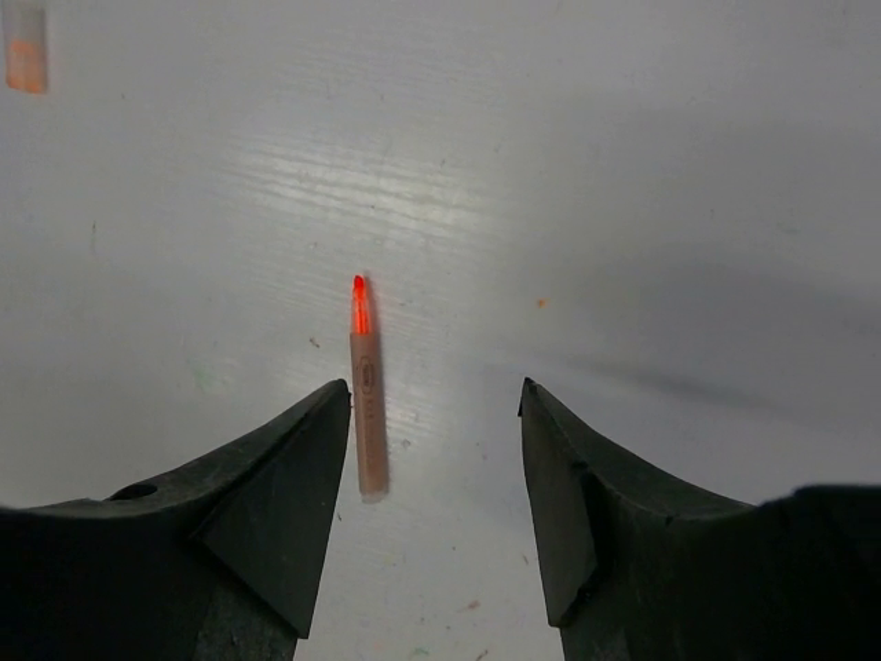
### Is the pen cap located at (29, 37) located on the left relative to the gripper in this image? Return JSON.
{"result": true}

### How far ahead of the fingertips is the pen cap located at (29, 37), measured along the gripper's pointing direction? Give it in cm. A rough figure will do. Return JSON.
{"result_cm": 19}

